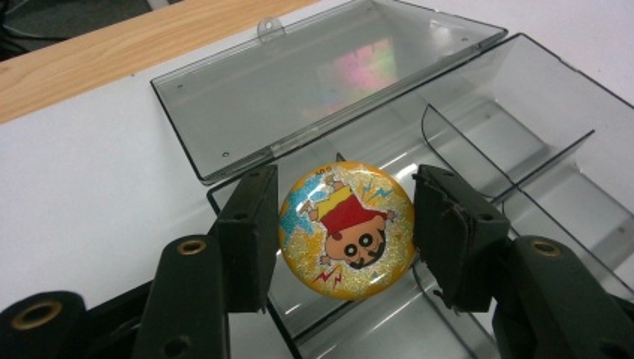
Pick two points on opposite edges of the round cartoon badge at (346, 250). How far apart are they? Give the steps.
Actual size ≈ 3.9 cm
Endpoints: (346, 162), (346, 298)
Apparent size = 298 − 162 = 136 px
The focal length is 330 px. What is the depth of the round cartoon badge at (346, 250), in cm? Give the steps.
Depth = focal length × actual size ÷ apparent size = 330 × 3.9 ÷ 136 = 9.5 cm
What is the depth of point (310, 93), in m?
0.211
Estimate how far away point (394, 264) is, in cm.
8.5
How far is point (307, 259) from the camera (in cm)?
8.7
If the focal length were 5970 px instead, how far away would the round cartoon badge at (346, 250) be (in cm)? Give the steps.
Depth = focal length × actual size ÷ apparent size = 5970 × 3.9 ÷ 136 = 171.2 cm
